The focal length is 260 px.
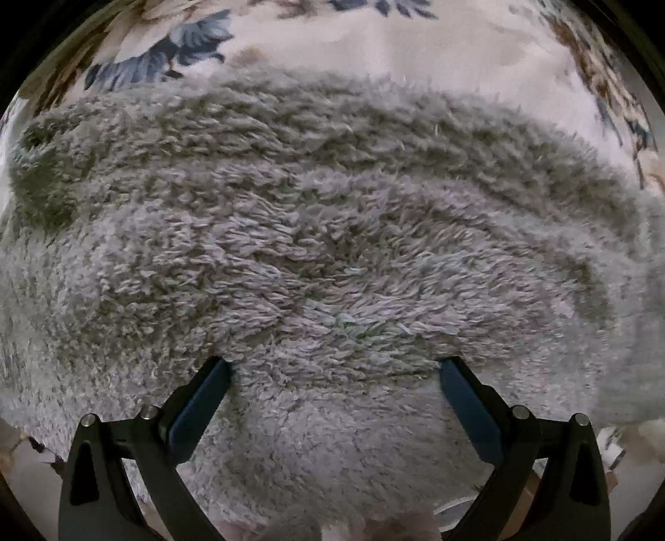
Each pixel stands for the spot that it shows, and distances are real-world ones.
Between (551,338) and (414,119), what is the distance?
0.596 feet

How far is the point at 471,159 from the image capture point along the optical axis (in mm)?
125

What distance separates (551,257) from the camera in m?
0.13

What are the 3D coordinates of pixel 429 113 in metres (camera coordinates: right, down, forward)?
(0.056, -0.101, 0.121)

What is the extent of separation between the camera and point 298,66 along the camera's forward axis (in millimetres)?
116

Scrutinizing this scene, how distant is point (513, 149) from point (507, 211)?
46 mm

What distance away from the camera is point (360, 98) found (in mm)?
120

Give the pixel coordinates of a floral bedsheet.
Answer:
(374, 50)

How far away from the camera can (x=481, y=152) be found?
0.12 metres

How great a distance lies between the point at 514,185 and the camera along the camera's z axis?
0.413 feet

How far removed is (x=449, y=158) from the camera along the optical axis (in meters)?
0.12

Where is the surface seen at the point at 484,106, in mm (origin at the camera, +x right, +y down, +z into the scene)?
(99, -117, 117)

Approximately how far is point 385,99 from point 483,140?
0.218 feet

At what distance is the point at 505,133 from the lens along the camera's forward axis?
0.393 feet
